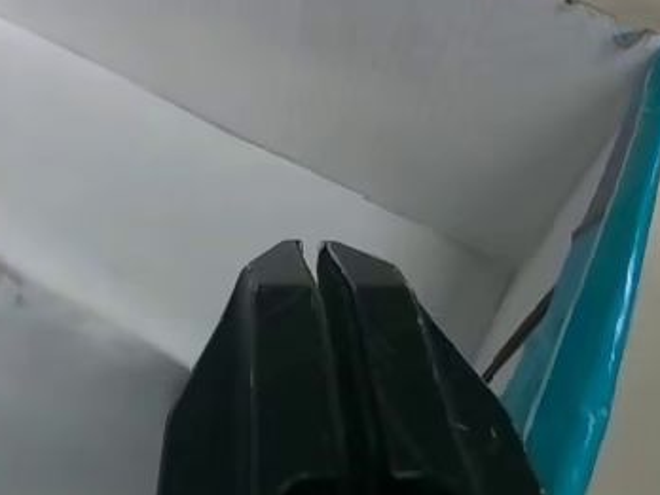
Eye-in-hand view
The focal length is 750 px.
### How long would a straight line from pixel 389,183 to pixel 412,408 be? (Unit: millimetres)
Approximately 151 millimeters.

### Who is nearer to the camera, pixel 107,10 or pixel 374,65?
Pixel 374,65.

### ok so pixel 389,183 and pixel 412,408, which one is further away from the camera in this shot
Pixel 389,183.

### In this image, is pixel 107,183 over 500 millimeters away from the camera? Return a boolean.
False

### How far off is pixel 573,416 from whoever took this picture? (Unit: millimetres)
Approximately 96 millimeters.

### Estimate how far from the lens pixel 459,209 is. (Unit: millimetres)
Approximately 205 millimeters.

### If you stretched a string from pixel 573,416 straight to pixel 459,209, how long would it be? (Unit: millimetres)
Approximately 114 millimeters.

